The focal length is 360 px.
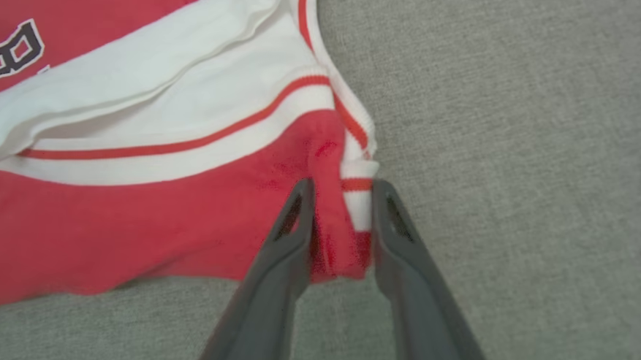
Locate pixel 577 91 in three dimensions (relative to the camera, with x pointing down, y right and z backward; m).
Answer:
(-0.034, 0.098, -0.126)

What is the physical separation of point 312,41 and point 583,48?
0.355 feet

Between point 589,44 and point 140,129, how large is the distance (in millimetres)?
179

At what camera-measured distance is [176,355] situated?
0.138m

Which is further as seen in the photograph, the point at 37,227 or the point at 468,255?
the point at 37,227

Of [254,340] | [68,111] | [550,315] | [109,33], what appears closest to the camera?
[254,340]

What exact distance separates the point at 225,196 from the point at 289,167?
0.087 feet

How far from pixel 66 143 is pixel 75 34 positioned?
75mm

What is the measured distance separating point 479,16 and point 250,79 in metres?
0.099

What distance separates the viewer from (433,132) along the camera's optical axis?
0.443ft

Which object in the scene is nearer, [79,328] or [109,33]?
[79,328]

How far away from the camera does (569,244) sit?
116mm

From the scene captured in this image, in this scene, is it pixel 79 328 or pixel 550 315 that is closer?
pixel 550 315

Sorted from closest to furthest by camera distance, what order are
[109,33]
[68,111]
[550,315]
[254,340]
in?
[254,340] → [550,315] → [68,111] → [109,33]

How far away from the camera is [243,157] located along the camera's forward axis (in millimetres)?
127

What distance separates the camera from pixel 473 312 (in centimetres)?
12.0

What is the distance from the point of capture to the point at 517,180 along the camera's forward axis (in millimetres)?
125

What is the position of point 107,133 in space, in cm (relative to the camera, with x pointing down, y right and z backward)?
(-1.8, -8.2, -14.1)

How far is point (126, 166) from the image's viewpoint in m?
0.138

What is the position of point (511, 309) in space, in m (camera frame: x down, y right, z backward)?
(0.044, 0.065, -0.117)

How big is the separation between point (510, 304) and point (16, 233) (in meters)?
0.191

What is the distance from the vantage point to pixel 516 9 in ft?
0.461

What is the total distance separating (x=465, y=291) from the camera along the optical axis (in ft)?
0.399
